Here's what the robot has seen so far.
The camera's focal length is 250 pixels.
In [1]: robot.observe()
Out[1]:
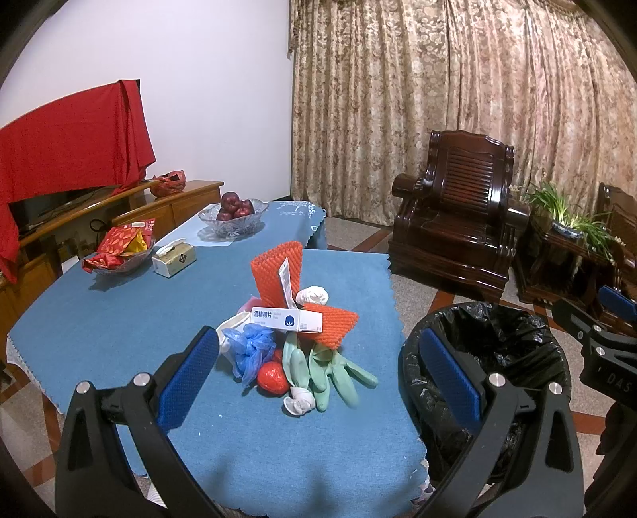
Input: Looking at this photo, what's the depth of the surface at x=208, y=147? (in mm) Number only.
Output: 1757
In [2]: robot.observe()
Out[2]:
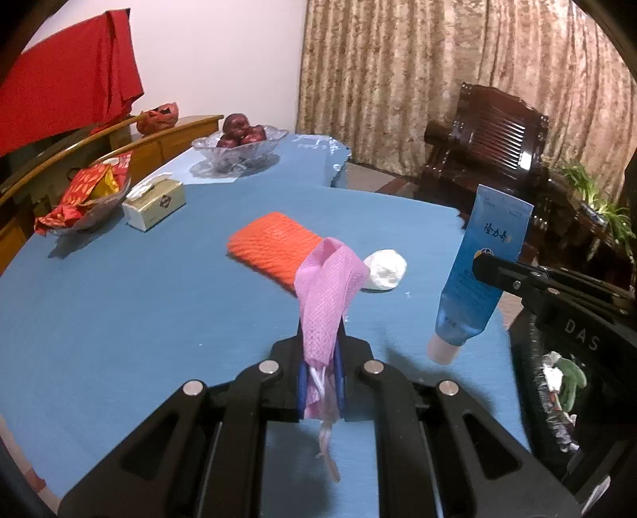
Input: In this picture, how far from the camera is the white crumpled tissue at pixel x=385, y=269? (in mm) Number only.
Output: 277
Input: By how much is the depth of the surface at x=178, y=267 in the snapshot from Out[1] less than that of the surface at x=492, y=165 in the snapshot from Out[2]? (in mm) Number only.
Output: 671
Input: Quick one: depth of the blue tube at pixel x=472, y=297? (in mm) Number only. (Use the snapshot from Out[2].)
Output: 151
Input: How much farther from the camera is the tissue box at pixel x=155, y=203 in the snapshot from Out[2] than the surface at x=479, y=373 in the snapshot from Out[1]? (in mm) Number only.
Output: 306
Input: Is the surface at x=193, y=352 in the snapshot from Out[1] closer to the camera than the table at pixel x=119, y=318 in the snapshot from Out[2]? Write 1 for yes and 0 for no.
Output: 1
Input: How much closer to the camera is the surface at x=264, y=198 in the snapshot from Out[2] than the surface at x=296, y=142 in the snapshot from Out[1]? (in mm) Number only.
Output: 2065
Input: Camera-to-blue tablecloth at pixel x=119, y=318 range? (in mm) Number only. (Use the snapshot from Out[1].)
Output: 437
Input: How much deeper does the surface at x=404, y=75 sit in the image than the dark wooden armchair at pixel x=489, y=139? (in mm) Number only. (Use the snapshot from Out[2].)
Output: 266
